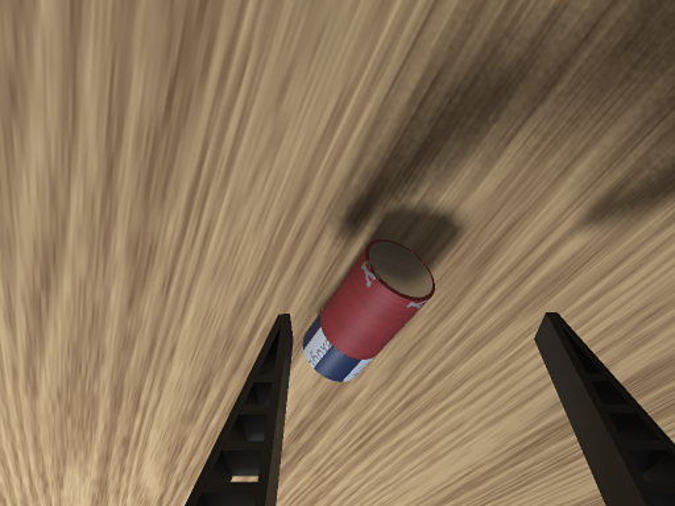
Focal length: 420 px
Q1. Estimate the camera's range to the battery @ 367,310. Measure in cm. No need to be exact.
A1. 13

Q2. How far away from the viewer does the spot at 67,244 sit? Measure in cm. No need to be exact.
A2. 14

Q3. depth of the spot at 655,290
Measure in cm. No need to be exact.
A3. 16

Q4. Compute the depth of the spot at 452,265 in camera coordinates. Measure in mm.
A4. 150

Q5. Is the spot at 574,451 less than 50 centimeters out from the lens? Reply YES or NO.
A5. YES.

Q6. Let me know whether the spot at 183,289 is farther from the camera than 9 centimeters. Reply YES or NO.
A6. YES.

